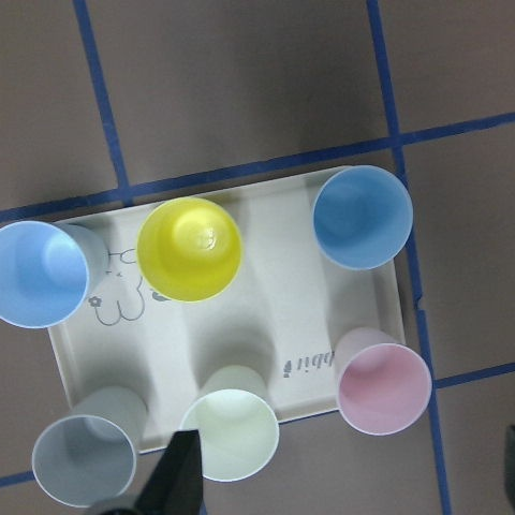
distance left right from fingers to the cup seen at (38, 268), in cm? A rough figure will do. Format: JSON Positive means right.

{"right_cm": -23}

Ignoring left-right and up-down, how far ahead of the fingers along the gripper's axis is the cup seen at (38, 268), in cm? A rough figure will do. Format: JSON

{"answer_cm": 24}

